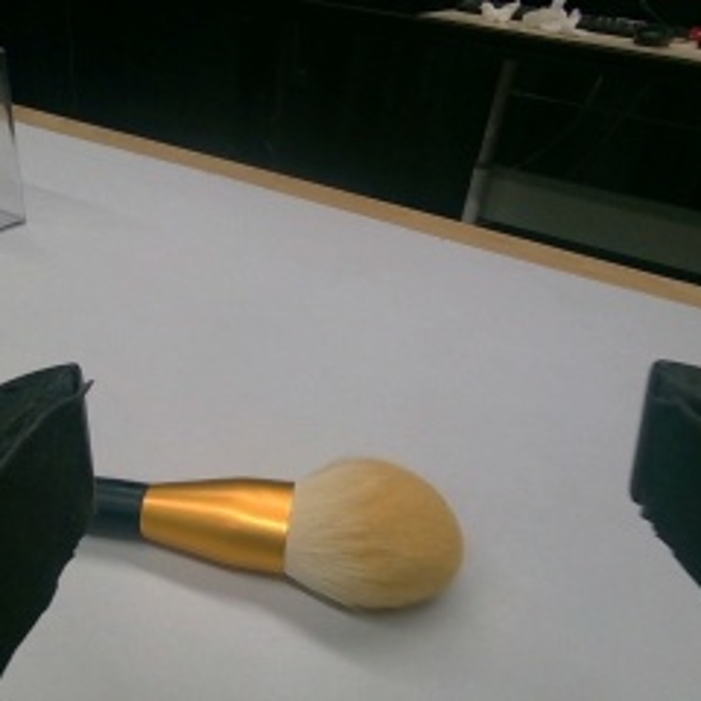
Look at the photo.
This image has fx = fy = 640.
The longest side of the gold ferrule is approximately 45 millimeters.
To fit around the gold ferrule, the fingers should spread 24 millimeters.
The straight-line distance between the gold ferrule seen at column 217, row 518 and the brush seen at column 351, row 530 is 42 millimeters.
